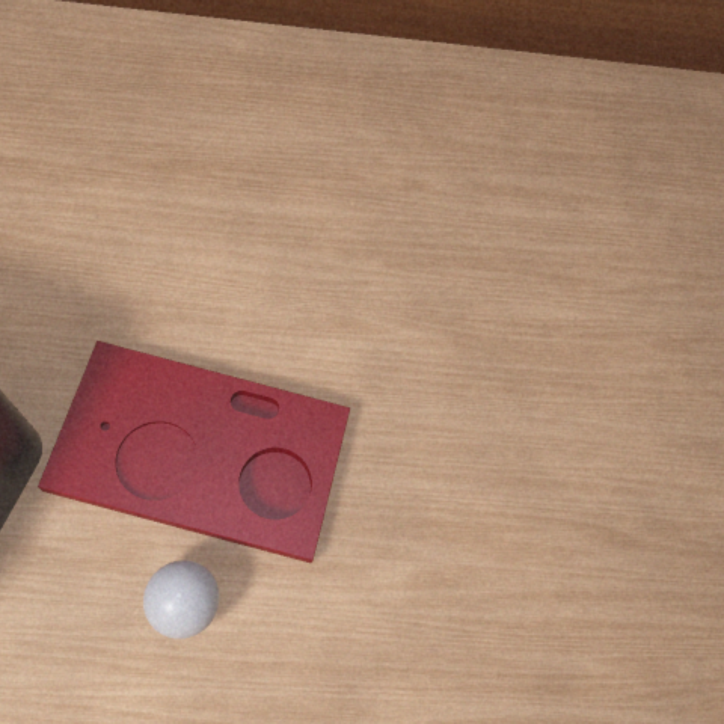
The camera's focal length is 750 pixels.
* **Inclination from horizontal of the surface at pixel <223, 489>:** 0 degrees
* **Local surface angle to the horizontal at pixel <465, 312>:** 0 degrees
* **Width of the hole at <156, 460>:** 4.7 cm
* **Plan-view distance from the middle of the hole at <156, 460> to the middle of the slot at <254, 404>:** 6.5 cm
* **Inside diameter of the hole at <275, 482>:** 4.2 cm
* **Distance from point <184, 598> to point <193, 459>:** 8.6 cm
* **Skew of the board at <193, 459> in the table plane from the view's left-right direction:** 13 degrees
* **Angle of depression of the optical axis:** 66 degrees
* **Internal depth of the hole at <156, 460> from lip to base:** 0.4 cm
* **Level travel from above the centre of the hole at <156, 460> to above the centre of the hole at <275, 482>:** 6.9 cm
